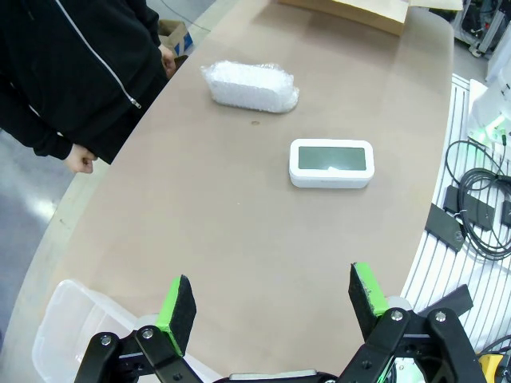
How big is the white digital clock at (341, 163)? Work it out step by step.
True size ≈ 13.6 cm
Opposite edges: (289, 163), (373, 163)
Apparent size = 373 - 289 = 84 px
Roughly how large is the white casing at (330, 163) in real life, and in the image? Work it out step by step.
True size ≈ 13.6 cm
Opposite edges: (289, 163), (373, 163)
Apparent size = 373 - 289 = 84 px
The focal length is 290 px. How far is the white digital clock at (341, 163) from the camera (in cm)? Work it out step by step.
Distance from the camera = focal length · true size / apparent size = 290 · 13.6 / 84 = 47.0 cm
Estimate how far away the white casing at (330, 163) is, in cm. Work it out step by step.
Distance from the camera = focal length · true size / apparent size = 290 · 13.6 / 84 = 47.0 cm
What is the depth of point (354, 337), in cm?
39.4
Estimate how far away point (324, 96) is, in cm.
54.1
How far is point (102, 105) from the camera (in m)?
0.578
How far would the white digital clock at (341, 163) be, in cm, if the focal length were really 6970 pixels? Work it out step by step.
Distance from the camera = focal length · true size / apparent size = 6970 · 13.6 / 84 = 1128.5 cm
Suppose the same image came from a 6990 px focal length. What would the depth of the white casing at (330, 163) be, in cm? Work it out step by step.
Distance from the camera = focal length · true size / apparent size = 6990 · 13.6 / 84 = 1131.7 cm
